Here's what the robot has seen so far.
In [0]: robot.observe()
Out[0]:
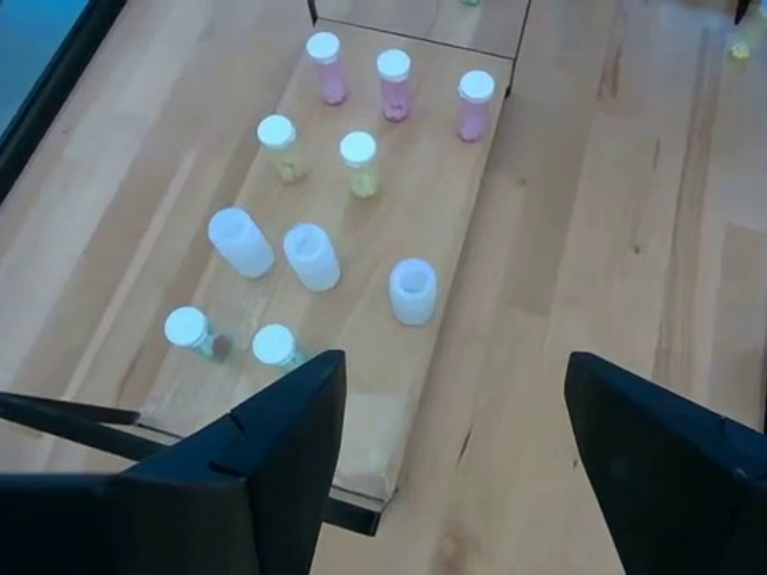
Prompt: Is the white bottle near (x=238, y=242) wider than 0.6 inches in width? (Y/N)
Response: Y

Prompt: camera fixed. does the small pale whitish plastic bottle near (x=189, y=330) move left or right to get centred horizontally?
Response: right

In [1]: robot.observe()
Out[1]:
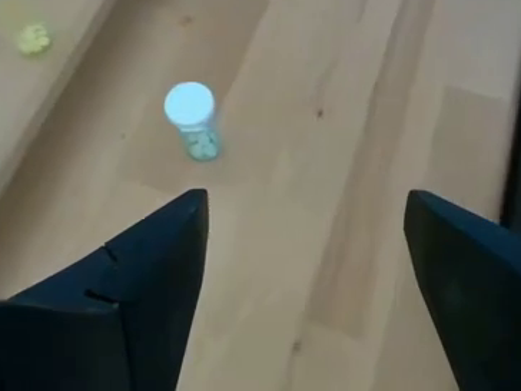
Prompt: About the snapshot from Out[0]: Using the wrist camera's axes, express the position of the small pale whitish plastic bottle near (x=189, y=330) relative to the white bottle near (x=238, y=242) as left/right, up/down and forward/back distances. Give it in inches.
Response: left: 0.9 inches; down: 2.4 inches; back: 1.0 inches

